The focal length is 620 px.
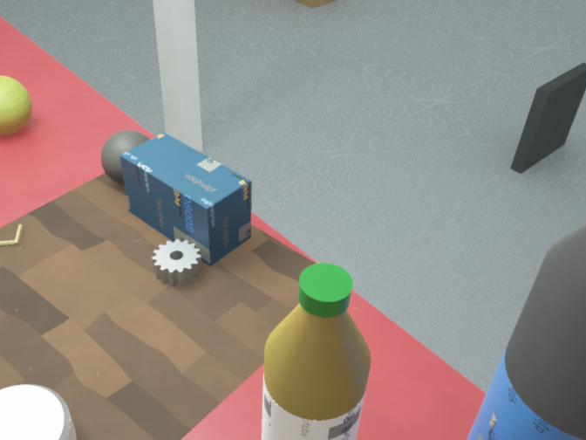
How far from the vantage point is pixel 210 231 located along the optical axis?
622 millimetres

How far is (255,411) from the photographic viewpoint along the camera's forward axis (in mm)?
523

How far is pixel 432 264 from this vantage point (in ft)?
6.18

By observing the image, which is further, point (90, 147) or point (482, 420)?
point (90, 147)

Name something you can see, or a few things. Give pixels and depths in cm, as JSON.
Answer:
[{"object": "box", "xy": [187, 196], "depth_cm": 61.3}, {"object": "bottle", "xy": [316, 363], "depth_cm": 35.7}, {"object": "gear", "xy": [177, 263], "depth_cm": 62.4}]

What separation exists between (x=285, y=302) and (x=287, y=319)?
0.24 meters

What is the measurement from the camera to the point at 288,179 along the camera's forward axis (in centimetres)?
218.0

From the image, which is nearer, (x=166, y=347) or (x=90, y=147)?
(x=166, y=347)

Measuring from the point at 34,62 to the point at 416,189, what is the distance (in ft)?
4.80

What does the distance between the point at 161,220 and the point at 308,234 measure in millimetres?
1305

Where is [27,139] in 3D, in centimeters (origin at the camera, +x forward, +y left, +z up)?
(81.8, 35.4, 10.7)

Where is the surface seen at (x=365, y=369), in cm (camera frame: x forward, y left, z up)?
(37.6, -4.4, -9.0)

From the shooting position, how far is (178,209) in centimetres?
63.7

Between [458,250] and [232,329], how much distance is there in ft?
4.80

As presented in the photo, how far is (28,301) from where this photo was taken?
0.60m

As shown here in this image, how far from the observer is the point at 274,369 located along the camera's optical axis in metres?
0.37

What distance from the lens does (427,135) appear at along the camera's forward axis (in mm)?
2442

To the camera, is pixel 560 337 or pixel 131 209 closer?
pixel 560 337
